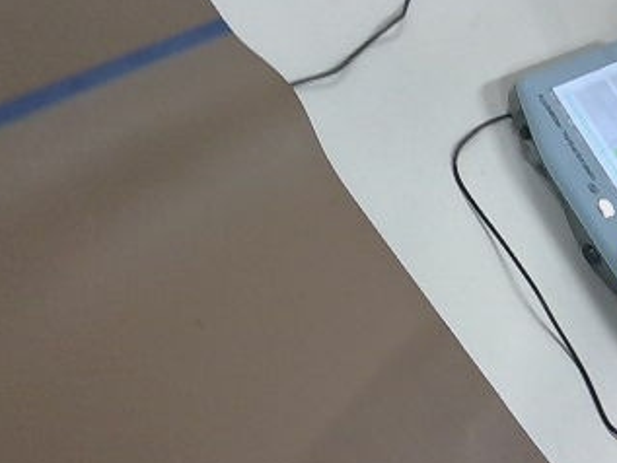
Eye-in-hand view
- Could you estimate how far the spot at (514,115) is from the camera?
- approximately 735 millimeters
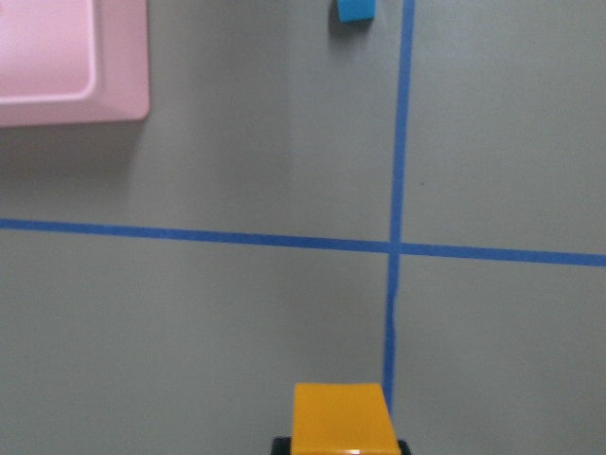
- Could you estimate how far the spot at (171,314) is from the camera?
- approximately 410 millimeters
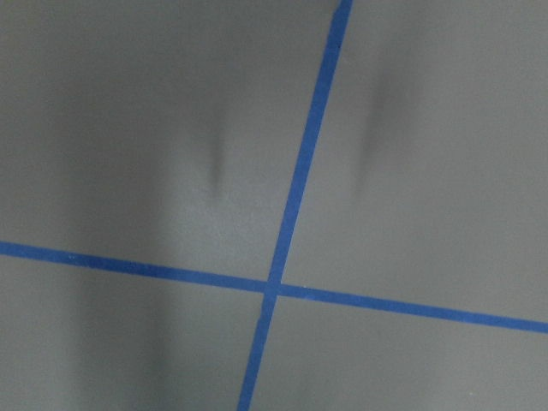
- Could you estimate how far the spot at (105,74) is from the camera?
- approximately 241 millimeters
